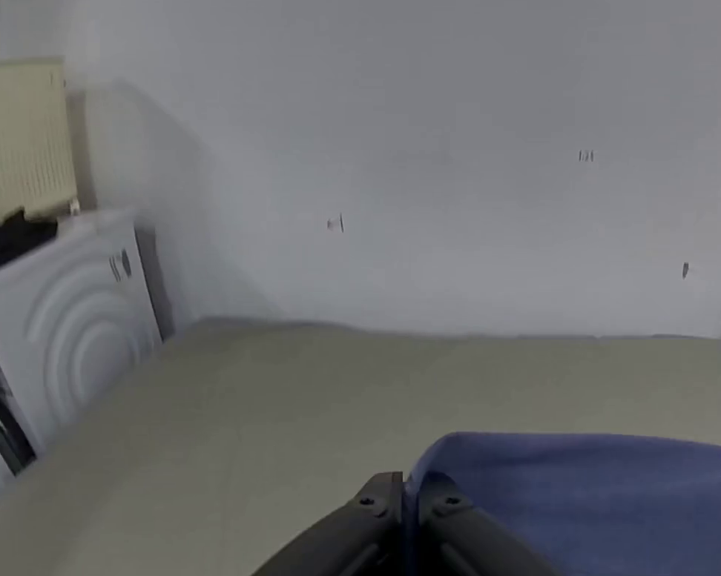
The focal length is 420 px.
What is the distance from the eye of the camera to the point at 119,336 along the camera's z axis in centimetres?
108.6

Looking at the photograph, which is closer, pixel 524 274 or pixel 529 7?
pixel 529 7

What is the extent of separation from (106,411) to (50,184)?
724mm

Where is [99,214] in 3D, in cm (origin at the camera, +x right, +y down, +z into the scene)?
(-80.2, -22.3, 113.4)

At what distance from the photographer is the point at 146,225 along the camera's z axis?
1.292 m

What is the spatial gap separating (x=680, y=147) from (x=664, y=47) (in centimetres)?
26.1

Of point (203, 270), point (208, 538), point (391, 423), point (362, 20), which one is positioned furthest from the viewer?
point (203, 270)

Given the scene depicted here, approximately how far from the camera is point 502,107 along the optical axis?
910mm

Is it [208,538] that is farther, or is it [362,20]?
[362,20]

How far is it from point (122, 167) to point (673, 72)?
1626 mm

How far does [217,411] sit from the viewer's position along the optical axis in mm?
815

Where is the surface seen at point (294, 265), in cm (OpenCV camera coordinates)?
(-19.2, -6.6, 120.8)

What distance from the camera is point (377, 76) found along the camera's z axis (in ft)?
3.135

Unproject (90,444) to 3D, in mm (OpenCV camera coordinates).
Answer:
(-555, 310, 715)

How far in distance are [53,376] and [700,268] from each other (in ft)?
5.569

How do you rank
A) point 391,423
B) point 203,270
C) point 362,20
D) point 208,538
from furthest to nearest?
point 203,270
point 362,20
point 391,423
point 208,538

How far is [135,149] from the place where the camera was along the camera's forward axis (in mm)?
1196

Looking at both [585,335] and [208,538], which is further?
[585,335]

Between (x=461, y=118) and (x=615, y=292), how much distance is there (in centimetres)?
62.1

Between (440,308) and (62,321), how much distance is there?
0.992 meters

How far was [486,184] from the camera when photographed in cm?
99.1

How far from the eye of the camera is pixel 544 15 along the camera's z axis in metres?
0.795

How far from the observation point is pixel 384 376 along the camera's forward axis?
0.906 m
